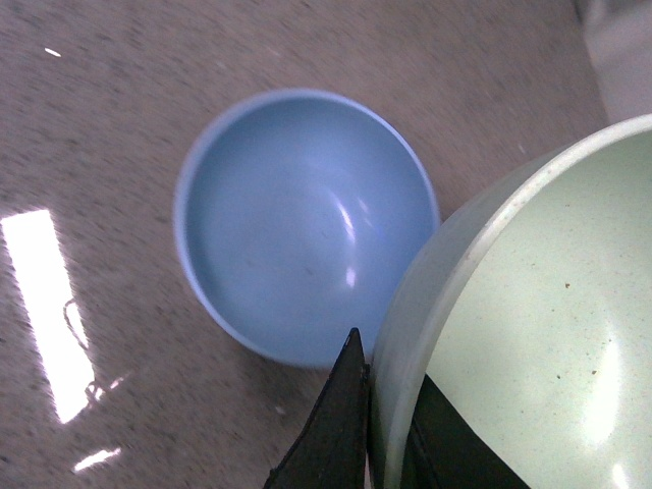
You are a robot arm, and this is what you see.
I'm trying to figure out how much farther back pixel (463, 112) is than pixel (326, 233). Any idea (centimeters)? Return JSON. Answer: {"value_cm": 7}
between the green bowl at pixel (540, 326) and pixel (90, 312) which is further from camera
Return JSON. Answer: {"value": "pixel (90, 312)"}
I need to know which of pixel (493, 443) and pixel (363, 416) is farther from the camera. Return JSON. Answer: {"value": "pixel (493, 443)"}
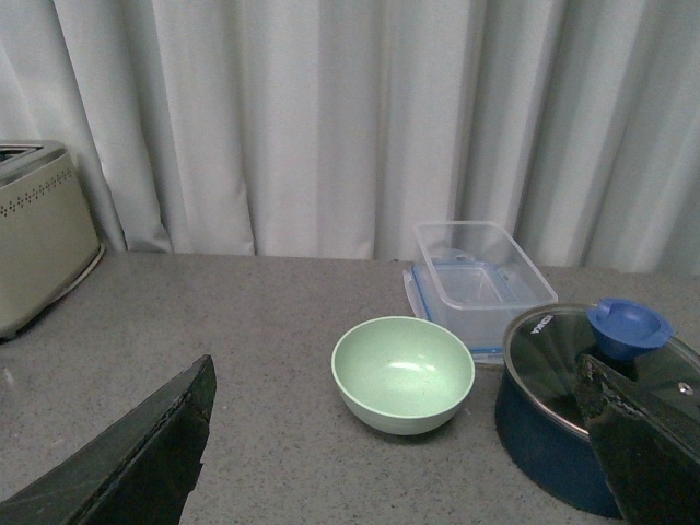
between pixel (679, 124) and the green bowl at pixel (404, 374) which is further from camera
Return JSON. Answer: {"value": "pixel (679, 124)"}
